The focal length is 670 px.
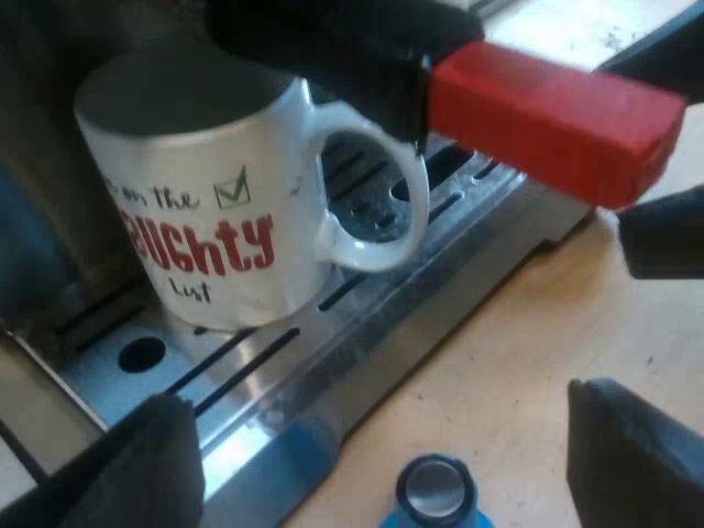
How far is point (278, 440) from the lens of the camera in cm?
24.0

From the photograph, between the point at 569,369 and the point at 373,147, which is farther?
the point at 373,147

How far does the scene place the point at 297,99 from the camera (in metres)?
0.228

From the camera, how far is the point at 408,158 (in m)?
0.237

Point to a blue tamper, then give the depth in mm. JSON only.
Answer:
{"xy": [435, 495], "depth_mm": 202}

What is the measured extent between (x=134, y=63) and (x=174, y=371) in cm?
11.6

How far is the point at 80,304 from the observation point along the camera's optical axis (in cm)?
28.8

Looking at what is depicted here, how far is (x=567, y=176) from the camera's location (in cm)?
12.3

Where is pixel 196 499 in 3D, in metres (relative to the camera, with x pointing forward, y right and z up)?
(0.117, -0.029, -0.038)

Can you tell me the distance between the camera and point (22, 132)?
0.250 m

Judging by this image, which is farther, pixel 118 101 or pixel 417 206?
pixel 417 206

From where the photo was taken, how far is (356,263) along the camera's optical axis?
27.4 cm

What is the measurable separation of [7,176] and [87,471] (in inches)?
7.97

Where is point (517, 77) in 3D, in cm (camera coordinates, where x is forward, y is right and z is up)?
(13.0, 3.0, 3.9)

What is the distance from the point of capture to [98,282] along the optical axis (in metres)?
0.296

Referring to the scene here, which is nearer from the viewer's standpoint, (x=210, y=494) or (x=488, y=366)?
(x=210, y=494)

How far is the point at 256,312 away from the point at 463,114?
0.152 m

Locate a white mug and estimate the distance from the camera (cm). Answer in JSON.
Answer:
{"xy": [209, 220], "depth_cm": 23.1}

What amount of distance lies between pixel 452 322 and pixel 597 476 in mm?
197
